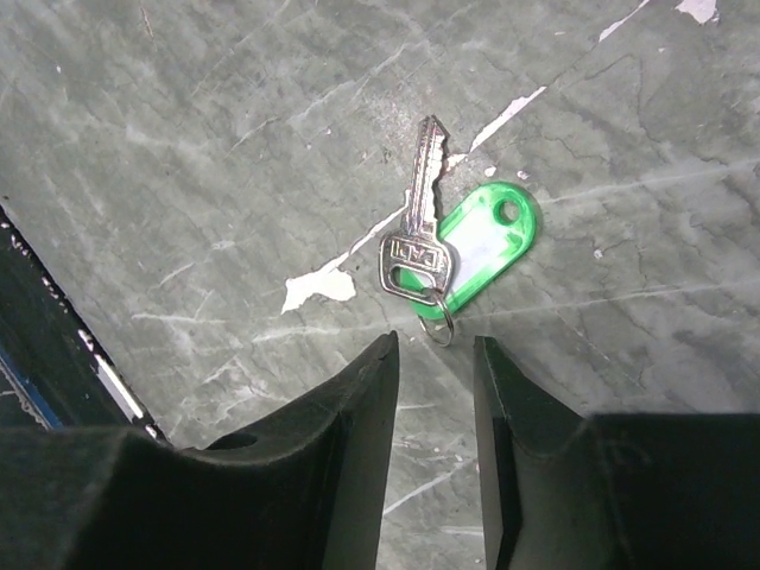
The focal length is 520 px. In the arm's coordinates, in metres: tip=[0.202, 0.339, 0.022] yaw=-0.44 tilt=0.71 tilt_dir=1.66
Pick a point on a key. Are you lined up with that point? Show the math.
Key: pixel (415, 252)
Spot straight below the gripper: (452, 334)
Offset right in the picture: about -0.012 m
Offset up in the picture: about 0.025 m
Picture right, in the arm's axes = (cos(yaw), sin(yaw)) = (cos(-0.44), sin(-0.44)) = (0.905, -0.426)
Picture up, in the arm's axes = (-sin(yaw), cos(yaw)) = (0.426, 0.905)
Move = offset right * picture right + offset up * picture up = -0.012 * (0.905, -0.426) + 0.025 * (0.426, 0.905) = (0.000, 0.028) m
New position = tip + move = (0.202, 0.339) + (0.000, 0.028) = (0.202, 0.367) m
Distance to move = sqrt(0.000^2 + 0.028^2) = 0.028 m
Lined up (within 0.02 m)? 0.028 >= 0.02, so no
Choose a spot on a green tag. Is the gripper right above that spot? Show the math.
Green tag: pixel (487, 236)
Spot straight below the gripper: (452, 334)
Offset right in the picture: about 0.011 m
Offset up in the picture: about 0.032 m
Picture right, in the arm's axes = (cos(yaw), sin(yaw)) = (cos(-0.44), sin(-0.44)) = (0.905, -0.426)
Picture up, in the arm's axes = (-sin(yaw), cos(yaw)) = (0.426, 0.905)
Move = offset right * picture right + offset up * picture up = 0.011 * (0.905, -0.426) + 0.032 * (0.426, 0.905) = (0.024, 0.024) m
New position = tip + move = (0.202, 0.339) + (0.024, 0.024) = (0.226, 0.363) m
Distance to move = sqrt(0.024^2 + 0.024^2) = 0.034 m
Lined up (within 0.02 m)? 0.034 >= 0.02, so no
